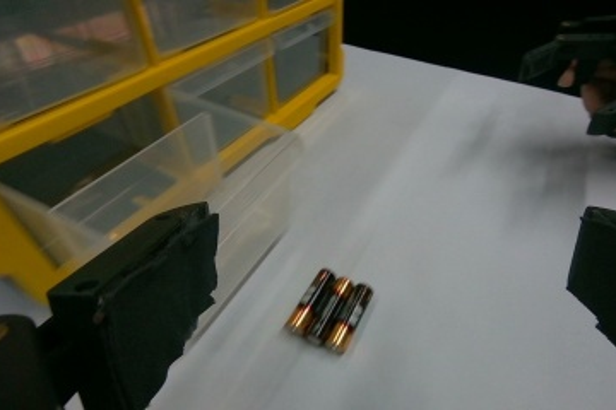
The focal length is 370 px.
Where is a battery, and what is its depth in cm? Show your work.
Location: (319, 291)
Opposite edges: (293, 332), (331, 270)
Size in pixels = √((331 - 293)² + (332 - 270)²) = 73 px
Physical size ≈ 5.1 cm
Depth = focal length · physical size / size in pixels = 370 · 5.1 / 73 = 25.8 cm
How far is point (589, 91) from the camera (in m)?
0.37
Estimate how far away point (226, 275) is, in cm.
24.5
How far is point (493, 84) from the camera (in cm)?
53.6
